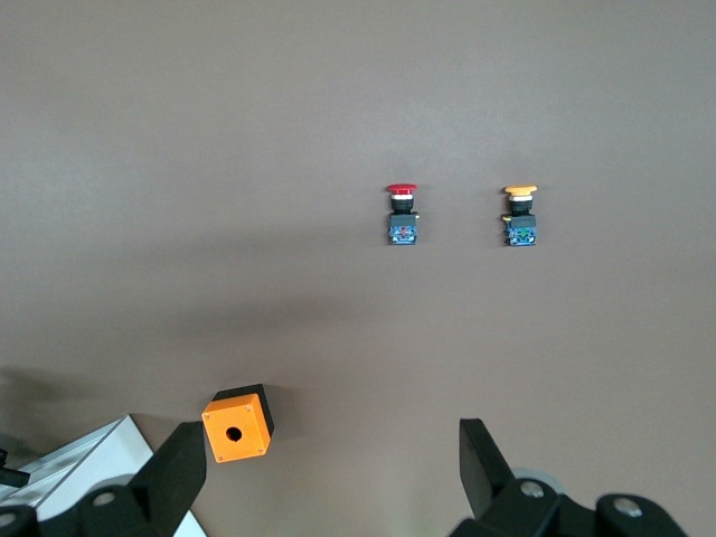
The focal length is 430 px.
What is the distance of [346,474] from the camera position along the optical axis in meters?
0.667

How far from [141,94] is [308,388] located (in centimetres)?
46.1

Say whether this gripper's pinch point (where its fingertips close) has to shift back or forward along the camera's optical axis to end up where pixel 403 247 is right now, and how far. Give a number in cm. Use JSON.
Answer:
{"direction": "forward", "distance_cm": 43.0}

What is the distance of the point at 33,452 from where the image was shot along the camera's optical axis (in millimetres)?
663

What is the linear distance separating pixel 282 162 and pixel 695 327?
24.47 inches

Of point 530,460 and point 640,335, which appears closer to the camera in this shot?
point 640,335

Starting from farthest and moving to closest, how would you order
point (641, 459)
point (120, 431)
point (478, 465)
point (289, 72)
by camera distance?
point (641, 459), point (120, 431), point (289, 72), point (478, 465)

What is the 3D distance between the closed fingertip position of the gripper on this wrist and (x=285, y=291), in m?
0.456

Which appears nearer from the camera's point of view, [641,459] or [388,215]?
[388,215]

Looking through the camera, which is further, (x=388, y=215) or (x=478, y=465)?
(x=388, y=215)

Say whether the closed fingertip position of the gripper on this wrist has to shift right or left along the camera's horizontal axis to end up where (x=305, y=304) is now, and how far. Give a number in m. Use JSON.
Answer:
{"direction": "left", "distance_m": 0.066}

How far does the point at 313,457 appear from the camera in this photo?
2.170 ft

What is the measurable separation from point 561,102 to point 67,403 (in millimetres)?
820

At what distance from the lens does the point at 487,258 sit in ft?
1.952

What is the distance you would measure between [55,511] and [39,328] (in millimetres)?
267

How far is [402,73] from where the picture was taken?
1.794ft

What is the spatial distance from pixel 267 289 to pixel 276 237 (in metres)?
0.074

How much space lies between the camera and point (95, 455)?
54.9 cm

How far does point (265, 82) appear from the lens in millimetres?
552

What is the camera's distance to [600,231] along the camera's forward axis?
584 mm

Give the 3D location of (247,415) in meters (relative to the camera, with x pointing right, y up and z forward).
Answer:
(-0.152, -0.196, 0.581)

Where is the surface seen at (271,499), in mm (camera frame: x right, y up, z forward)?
(-141, -361, 677)

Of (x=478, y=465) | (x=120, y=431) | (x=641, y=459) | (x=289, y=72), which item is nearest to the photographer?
(x=478, y=465)

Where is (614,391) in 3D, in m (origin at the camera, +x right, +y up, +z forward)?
(0.374, -0.178, 0.631)

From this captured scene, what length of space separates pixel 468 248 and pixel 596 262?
0.588ft

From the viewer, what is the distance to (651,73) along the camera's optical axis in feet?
1.778

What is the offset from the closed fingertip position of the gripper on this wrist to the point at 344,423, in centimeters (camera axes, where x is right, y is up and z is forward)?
(-1.4, -17.0, 48.6)
